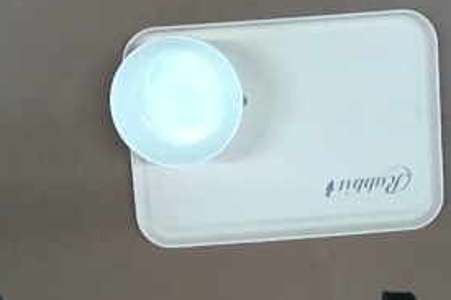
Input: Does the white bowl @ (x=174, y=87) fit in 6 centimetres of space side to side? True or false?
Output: False.
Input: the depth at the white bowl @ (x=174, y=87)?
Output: 60.3 centimetres.
